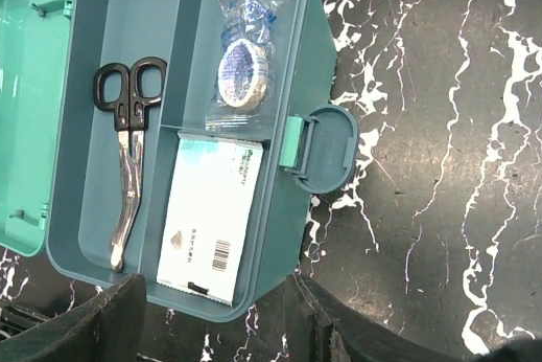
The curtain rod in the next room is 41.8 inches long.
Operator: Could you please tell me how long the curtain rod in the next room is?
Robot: The curtain rod in the next room is 41.8 inches long.
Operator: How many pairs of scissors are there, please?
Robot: There is one pair of scissors.
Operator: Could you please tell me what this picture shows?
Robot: The picture shows an open teal plastic case on a dark, white-veined surface, holding scissors with black handles, a flat white printed packet and a white roll in clear wrapping.
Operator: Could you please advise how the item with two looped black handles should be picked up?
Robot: Please grip it by the black handles and keep the metal blades closed.
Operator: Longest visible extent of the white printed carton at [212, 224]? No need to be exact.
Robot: 10 cm
